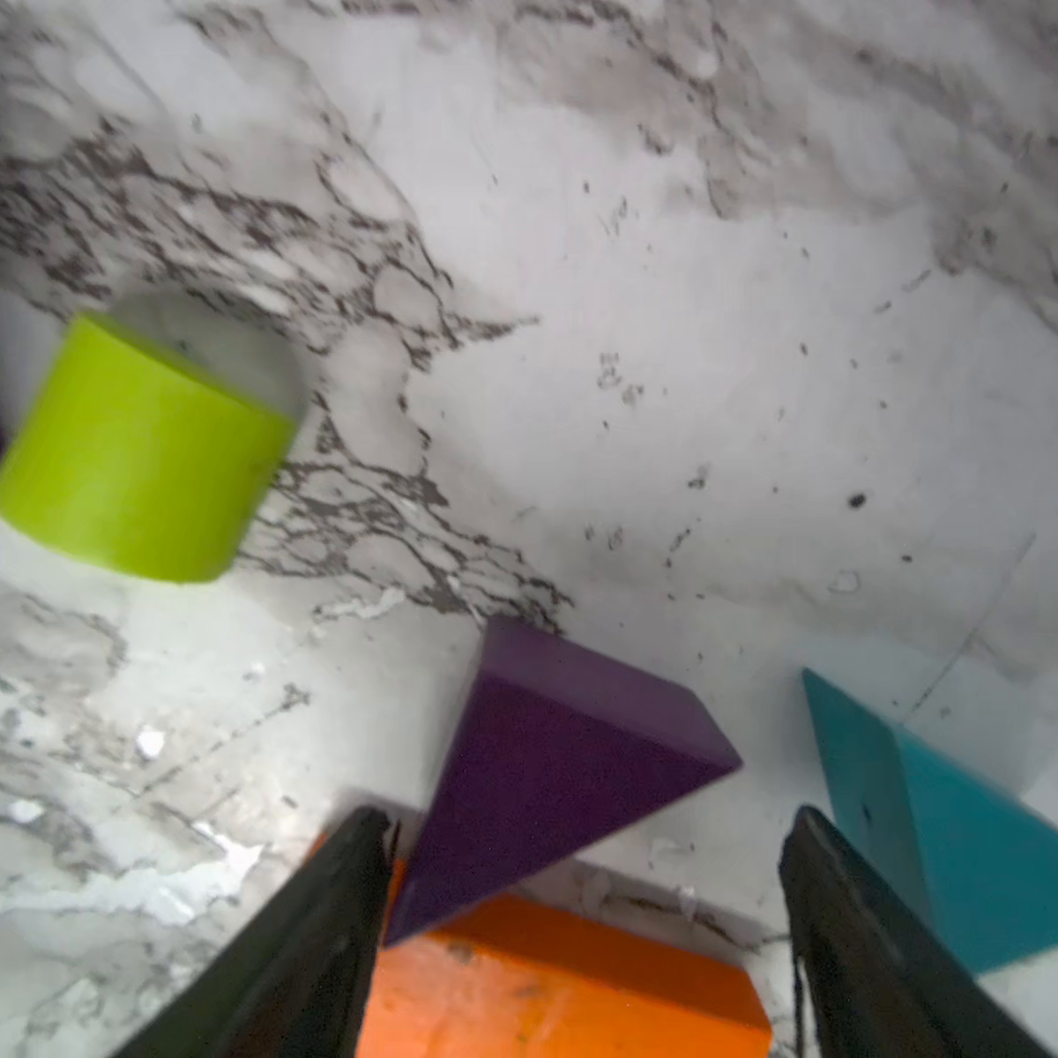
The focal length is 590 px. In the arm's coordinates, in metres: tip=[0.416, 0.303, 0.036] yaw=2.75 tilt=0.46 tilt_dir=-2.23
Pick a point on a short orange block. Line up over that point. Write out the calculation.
Short orange block: pixel (571, 981)
Where the gripper would land: (585, 798)
Gap right in the picture ≈ -0.002 m
Gap up in the picture ≈ -0.026 m
Picture right, in the arm's axes = (cos(yaw), sin(yaw)) = (cos(2.75), sin(2.75)) = (-0.924, 0.382)
Picture up, in the arm's axes = (-sin(yaw), cos(yaw)) = (-0.382, -0.924)
Move = gap right × picture right + gap up × picture up = -0.002 × (-0.924, 0.382) + (-0.026) × (-0.382, -0.924) = (0.012, 0.023) m
Target = tip + move = (0.416, 0.303) + (0.012, 0.023) = (0.428, 0.326) m
Distance to move = √(0.012² + 0.023²) = 0.026 m
Lined up before moving (within 0.02 m)? 0.026 ≥ 0.02, so no
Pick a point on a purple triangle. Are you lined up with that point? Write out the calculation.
Purple triangle: pixel (551, 761)
Where the gripper would land: (585, 798)
Gap right in the picture ≈ -0.007 m
Gap up in the picture ≈ 0.018 m
Picture right, in the arm's axes = (cos(yaw), sin(yaw)) = (cos(2.75), sin(2.75)) = (-0.924, 0.382)
Picture up, in the arm's axes = (-sin(yaw), cos(yaw)) = (-0.382, -0.924)
Move = gap right × picture right + gap up × picture up = -0.007 × (-0.924, 0.382) + 0.018 × (-0.382, -0.924) = (0.000, -0.019) m
Target = tip + move = (0.416, 0.303) + (0.000, -0.019) = (0.416, 0.284) m
Distance to move = √(0.000² + (-0.019)²) = 0.019 m
Lined up (within 0.02 m)? 0.019 < 0.02, so yes
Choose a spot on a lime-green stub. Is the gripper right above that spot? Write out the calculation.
Lime-green stub: pixel (141, 449)
Where the gripper would land: (585, 798)
Gap right in the picture ≈ -0.067 m
Gap up in the picture ≈ 0.060 m
Picture right, in the arm's axes = (cos(yaw), sin(yaw)) = (cos(2.75), sin(2.75)) = (-0.924, 0.382)
Picture up, in the arm's axes = (-sin(yaw), cos(yaw)) = (-0.382, -0.924)
Move = gap right × picture right + gap up × picture up = -0.067 × (-0.924, 0.382) + 0.060 × (-0.382, -0.924) = (0.039, -0.081) m
Target = tip + move = (0.416, 0.303) + (0.039, -0.081) = (0.455, 0.222) m
Distance to move = √(0.039² + (-0.081)²) = 0.090 m
Lined up (within 0.02 m)? 0.090 ≥ 0.02, so no
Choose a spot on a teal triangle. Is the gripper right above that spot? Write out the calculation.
Teal triangle: pixel (956, 842)
Where the gripper would land: (585, 798)
Gap right in the picture ≈ 0.054 m
Gap up in the picture ≈ 0.005 m (as if seen from straight overhead; perspective puts the point's pixel below the landing spot)
Picture right, in the arm's axes = (cos(yaw), sin(yaw)) = (cos(2.75), sin(2.75)) = (-0.924, 0.382)
Picture up, in the arm's axes = (-sin(yaw), cos(yaw)) = (-0.382, -0.924)
Move = gap right × picture right + gap up × picture up = 0.054 × (-0.924, 0.382) + 0.005 × (-0.382, -0.924) = (-0.052, 0.016) m
Target = tip + move = (0.416, 0.303) + (-0.052, 0.016) = (0.364, 0.319) m
Distance to move = √((-0.052)² + 0.016²) = 0.054 m
Lined up (within 0.02 m)? 0.054 ≥ 0.02, so no
